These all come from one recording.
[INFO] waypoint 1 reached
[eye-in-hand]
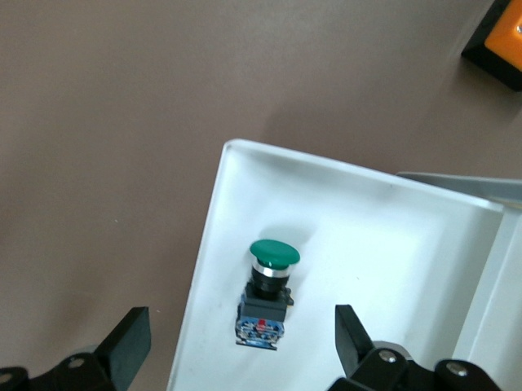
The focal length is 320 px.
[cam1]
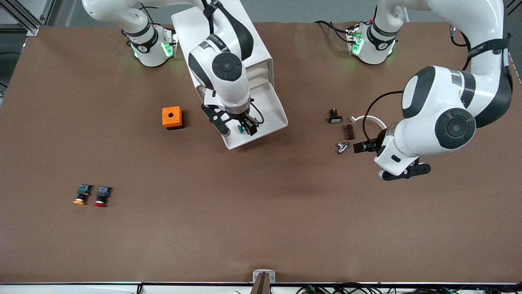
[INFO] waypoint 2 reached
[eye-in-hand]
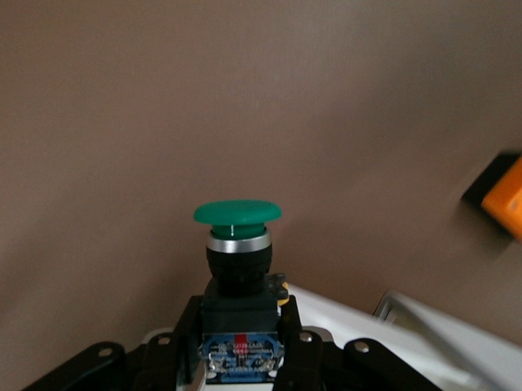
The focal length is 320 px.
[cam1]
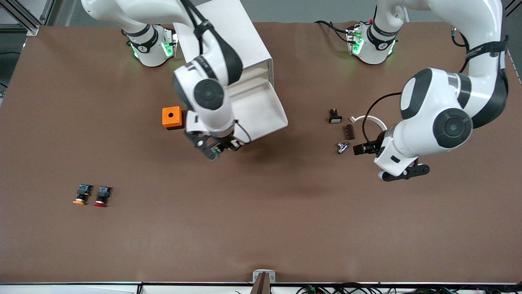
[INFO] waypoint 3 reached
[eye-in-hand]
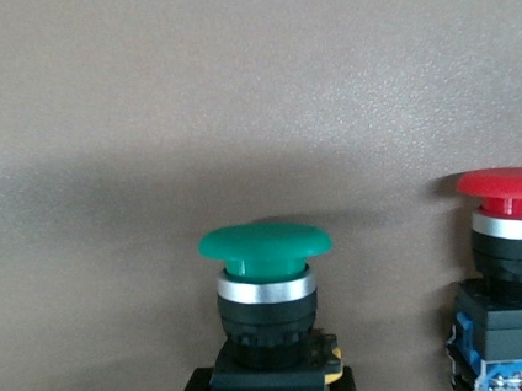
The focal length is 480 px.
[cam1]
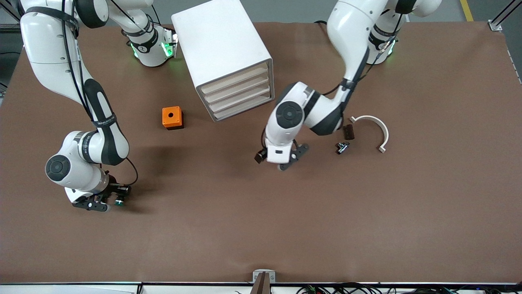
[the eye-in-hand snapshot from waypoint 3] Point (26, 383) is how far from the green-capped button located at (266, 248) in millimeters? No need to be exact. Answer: about 105 millimeters
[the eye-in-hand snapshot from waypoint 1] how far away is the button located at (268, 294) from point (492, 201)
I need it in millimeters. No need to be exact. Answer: about 170 millimeters
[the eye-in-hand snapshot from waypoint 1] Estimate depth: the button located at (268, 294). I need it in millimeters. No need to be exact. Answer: about 233 millimeters
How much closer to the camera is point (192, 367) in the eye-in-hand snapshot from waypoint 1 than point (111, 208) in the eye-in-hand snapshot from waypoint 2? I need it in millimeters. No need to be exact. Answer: 65 millimeters
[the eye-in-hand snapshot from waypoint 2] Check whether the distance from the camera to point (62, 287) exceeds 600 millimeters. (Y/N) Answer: N
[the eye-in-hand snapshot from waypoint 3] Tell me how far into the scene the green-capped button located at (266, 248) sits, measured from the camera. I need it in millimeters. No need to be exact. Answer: about 129 millimeters
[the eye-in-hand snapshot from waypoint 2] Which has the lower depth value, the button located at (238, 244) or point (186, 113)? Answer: the button located at (238, 244)
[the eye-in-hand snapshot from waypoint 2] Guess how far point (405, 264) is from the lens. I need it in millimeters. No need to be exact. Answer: about 370 millimeters
